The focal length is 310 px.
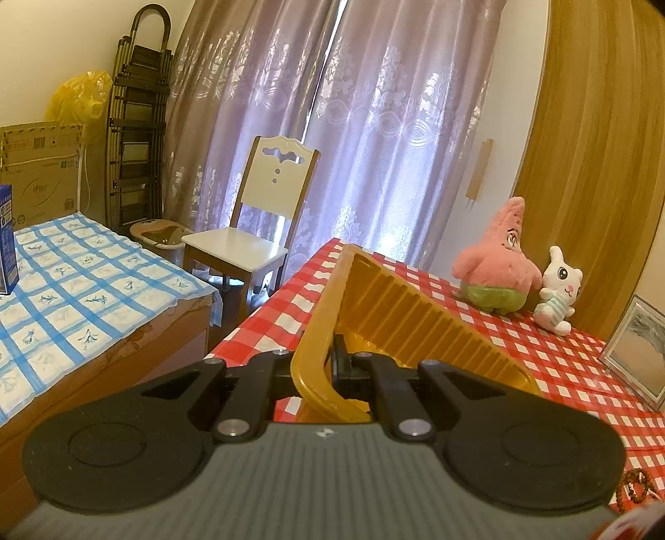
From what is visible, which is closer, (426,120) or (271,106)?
(426,120)

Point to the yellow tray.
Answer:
[399, 316]

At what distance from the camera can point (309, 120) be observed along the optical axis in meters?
1.461

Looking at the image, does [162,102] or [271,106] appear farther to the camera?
[162,102]

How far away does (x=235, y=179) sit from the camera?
5.340 feet

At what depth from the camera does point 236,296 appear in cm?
143.6

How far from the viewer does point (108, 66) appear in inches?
46.25

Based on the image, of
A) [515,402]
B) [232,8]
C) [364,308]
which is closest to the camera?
[515,402]

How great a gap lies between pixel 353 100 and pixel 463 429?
5.214 ft

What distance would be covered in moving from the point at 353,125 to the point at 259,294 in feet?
3.131

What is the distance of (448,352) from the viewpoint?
27.6cm

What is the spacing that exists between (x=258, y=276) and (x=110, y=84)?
131.9cm

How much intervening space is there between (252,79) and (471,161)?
47.97 inches

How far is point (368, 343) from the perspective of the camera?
288mm

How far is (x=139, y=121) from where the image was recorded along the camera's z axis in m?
1.521

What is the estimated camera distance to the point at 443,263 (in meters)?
1.233

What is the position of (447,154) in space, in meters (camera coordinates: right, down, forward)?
(0.594, -0.525, 1.359)

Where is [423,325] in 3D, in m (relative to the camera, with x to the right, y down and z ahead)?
(0.092, 0.059, 0.276)
